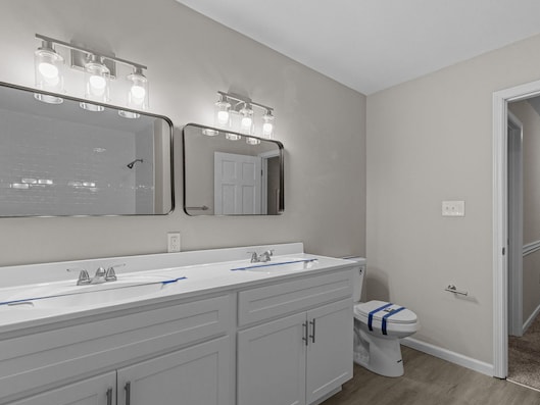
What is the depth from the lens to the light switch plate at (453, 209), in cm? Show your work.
Edge pixels: (441, 208), (464, 208)
True span across the line of sight: about 18.8 cm
Span in pixels = 464 - 441 = 23 px
Focal length: about 310 px
Depth = focal length * true span / span in pixels = 310 * 18.8 / 23 = 253.4 cm
